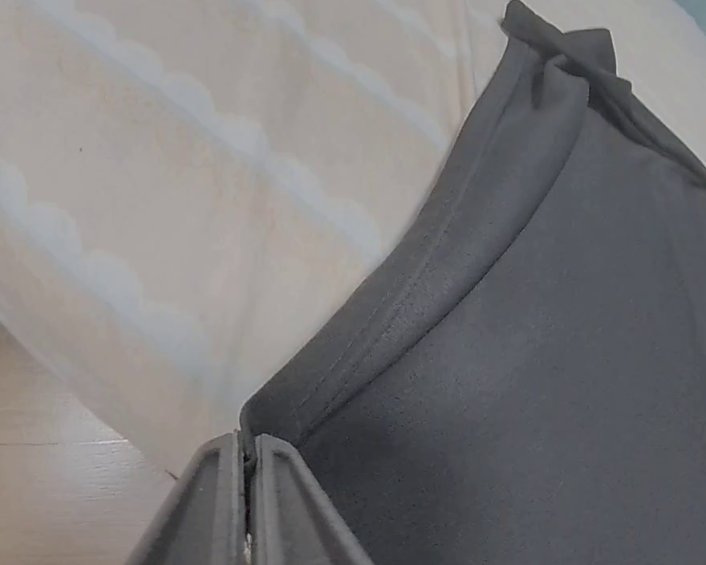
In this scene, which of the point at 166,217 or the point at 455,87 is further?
the point at 455,87

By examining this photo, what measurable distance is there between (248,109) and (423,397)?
13.0 centimetres

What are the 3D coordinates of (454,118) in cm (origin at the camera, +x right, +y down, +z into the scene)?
(5.5, -8.3, 20.9)

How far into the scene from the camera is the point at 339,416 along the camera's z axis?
0.14 meters

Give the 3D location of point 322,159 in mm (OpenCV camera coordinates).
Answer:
(-12, -50, 166)

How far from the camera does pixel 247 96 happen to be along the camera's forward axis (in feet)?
0.52

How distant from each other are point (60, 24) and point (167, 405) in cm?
16.9

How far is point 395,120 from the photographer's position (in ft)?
0.63

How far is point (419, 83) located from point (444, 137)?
3.4 cm

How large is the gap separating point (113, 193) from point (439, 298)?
4.80 inches

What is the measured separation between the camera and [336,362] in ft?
0.43

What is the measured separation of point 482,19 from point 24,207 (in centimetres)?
30.4

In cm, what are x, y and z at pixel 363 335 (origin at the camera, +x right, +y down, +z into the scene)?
(0.4, 1.7, 13.7)

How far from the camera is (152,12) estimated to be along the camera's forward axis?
151 mm

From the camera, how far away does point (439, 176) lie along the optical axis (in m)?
0.19

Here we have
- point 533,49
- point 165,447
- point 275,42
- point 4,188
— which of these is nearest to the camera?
point 4,188

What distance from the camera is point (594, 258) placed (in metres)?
0.20

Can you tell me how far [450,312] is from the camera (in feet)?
0.53

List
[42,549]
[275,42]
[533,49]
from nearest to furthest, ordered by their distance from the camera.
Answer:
1. [275,42]
2. [533,49]
3. [42,549]

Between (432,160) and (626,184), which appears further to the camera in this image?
(626,184)

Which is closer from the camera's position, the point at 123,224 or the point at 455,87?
the point at 123,224

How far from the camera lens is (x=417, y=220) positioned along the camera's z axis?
0.17 metres

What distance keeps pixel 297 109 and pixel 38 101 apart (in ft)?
0.36
